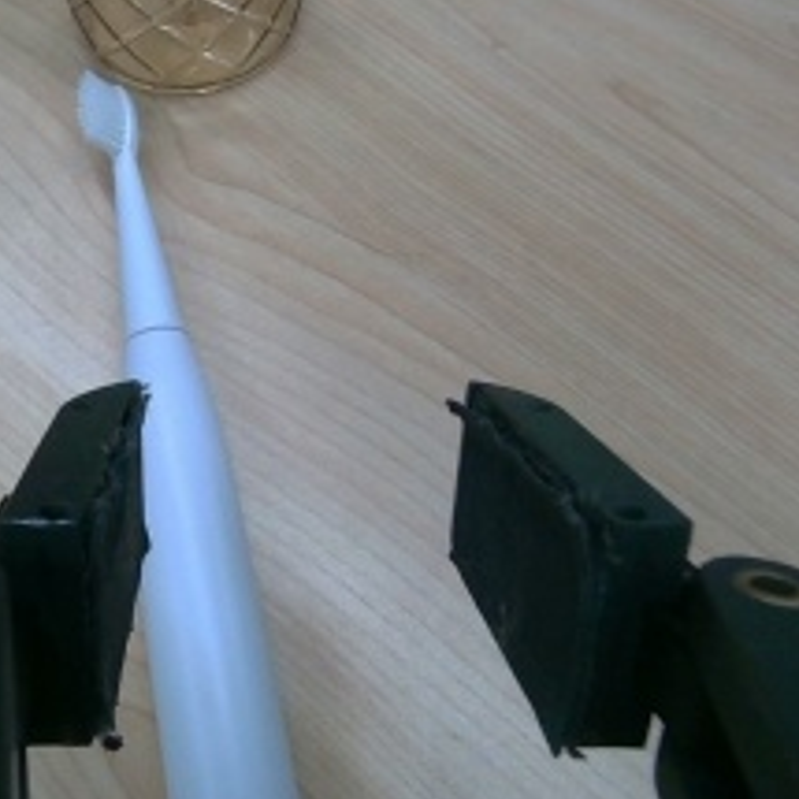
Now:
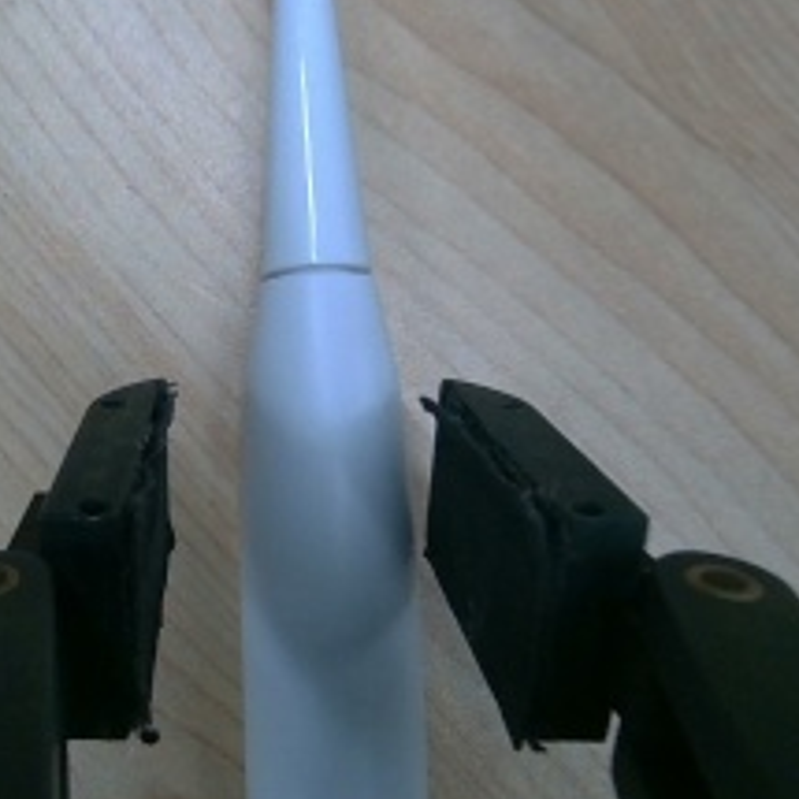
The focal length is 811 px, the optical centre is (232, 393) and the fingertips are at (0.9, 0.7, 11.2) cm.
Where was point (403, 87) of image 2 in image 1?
[202, 247]
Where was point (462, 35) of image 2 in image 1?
[231, 216]
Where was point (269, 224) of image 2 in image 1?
[125, 312]
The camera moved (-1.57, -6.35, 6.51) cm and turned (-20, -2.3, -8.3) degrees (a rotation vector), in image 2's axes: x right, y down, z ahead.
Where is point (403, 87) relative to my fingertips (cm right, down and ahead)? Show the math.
In image 1: (202, 247)
Lens distortion: small
Corrected for the turn = (202, 247) rotated by (20, 2.3, 8.3) degrees = (280, -79)
Disparity in y = -79 - 87 = -166 px
Pixels from centre = -79 - 393 = -472 px
Depth = (focal length · move down - pixels from centre · move ahead) / disparity = (811 · (-6.35) - (-472) · 6.51) / (-166) = (-5149.85 - (-3072.72)) / (-166) = -2077.13 / (-166) = 12.5 cm
Right of the camera = (x - centre x) · depth / focal length = (403 - 232) · 12.5 / 811 = 2.6 cm
Down from the camera = (y - centre y) · depth / focal length = (87 - 393) · 12.5 / 811 = -4.7 cm
Offset = (right, down, depth) - fingertips = (2.6, -4.7, 12.5) - (0.9, 0.7, 11.2) = (1.7, -5.4, 1.3) cm
Is that point where the fingertips would close? no
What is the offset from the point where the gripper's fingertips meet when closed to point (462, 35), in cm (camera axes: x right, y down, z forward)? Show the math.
In image 1: (231, 216)
Lens distortion: small
Corrected for the turn = (231, 216) rotated by (20, 2.3, 8.3) degrees = (319, -115)
Disparity in y = -115 - 35 = -150 px
Pixels from centre = -115 - 393 = -508 px
Depth = (focal length · move down - pixels from centre · move ahead) / disparity = (811 · (-6.35) - (-508) · 6.51) / (-150) = (-5149.85 - (-3307.08)) / (-150) = -1842.77 / (-150) = 12.3 cm
Right of the camera = (x - centre x) · depth / focal length = (462 - 232) · 12.3 / 811 = 3.5 cm
Down from the camera = (y - centre y) · depth / focal length = (35 - 393) · 12.3 / 811 = -5.4 cm
Offset = (right, down, depth) - fingertips = (3.5, -5.4, 12.3) - (0.9, 0.7, 11.2) = (2.6, -6.1, 1.1) cm
Is that point where the fingertips would close? no
